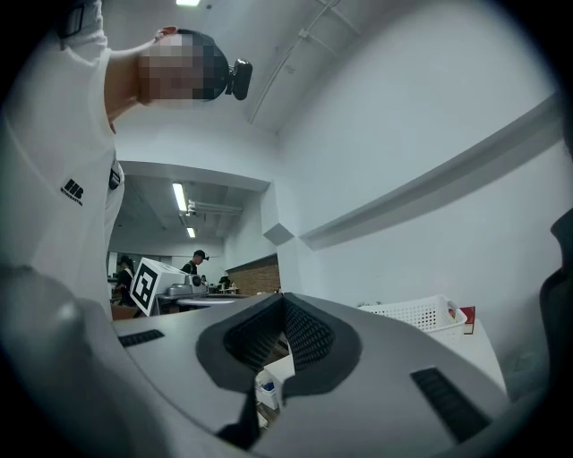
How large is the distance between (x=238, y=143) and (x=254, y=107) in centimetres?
63.0

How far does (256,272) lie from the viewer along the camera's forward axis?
285.0 cm

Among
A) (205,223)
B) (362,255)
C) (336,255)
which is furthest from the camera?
(205,223)

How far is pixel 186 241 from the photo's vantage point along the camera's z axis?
17.351 feet

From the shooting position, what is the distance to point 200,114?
52.23 inches

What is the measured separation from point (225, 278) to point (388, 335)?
19.497 ft

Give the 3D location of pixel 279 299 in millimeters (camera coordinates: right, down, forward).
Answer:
(-4, 57, 97)

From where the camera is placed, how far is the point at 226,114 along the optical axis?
155.4cm

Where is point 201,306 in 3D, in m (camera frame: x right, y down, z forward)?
(-0.101, 0.099, 0.135)

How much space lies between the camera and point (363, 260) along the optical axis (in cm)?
87.2

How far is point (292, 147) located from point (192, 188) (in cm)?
269.1

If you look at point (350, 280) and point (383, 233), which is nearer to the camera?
point (383, 233)

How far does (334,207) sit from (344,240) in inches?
11.13

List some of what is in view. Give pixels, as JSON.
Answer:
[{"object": "white basket", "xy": [413, 313]}]

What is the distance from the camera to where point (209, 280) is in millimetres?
5049

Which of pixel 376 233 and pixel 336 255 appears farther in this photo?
pixel 336 255

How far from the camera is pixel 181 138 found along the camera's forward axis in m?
1.11

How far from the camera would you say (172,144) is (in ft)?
3.41
